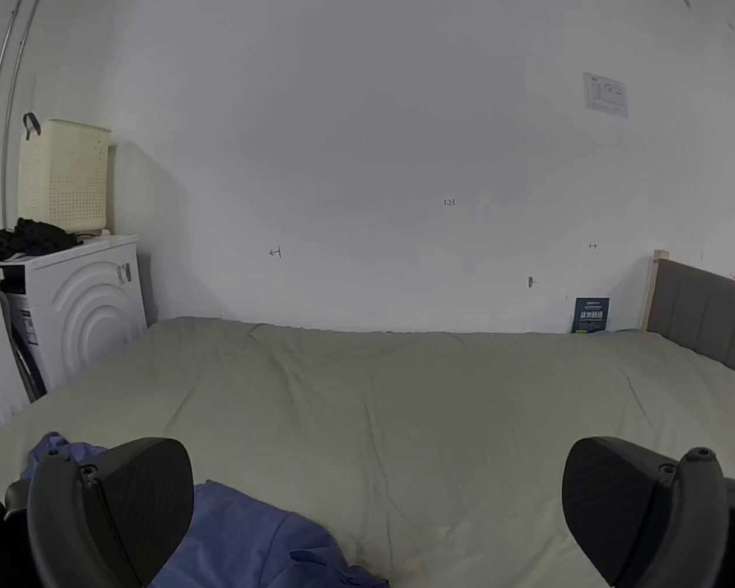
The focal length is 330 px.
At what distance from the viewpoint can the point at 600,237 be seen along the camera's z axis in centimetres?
110.8

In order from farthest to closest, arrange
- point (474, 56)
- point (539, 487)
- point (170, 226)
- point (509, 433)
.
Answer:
point (170, 226)
point (474, 56)
point (509, 433)
point (539, 487)

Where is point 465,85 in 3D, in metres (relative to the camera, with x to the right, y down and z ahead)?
(0.355, -0.762, 1.015)

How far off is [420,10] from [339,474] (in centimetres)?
147.4

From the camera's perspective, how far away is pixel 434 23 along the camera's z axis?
0.954 meters

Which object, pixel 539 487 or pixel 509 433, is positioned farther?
pixel 509 433

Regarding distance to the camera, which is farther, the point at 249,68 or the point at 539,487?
the point at 249,68

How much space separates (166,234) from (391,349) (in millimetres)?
1064

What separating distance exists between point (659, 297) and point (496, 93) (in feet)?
3.452

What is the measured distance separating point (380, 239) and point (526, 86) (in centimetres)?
82.7

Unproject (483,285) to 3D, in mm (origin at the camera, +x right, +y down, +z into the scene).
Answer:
(437, -31, 1196)

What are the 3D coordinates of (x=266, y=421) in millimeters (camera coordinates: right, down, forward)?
(-213, 269, 643)

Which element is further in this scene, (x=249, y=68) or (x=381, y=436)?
(x=249, y=68)

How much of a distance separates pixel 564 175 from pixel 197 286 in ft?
5.102

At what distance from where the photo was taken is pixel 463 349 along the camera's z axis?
1.026 metres

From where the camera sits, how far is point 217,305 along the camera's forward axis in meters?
1.307

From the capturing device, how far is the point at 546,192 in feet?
3.575

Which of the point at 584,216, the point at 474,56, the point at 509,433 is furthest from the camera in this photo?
the point at 584,216

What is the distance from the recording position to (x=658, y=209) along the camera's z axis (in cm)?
104.0

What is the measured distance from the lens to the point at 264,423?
639mm

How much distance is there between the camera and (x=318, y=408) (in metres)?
0.704

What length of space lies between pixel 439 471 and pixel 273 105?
126.8 cm

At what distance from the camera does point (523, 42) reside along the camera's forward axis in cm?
93.8
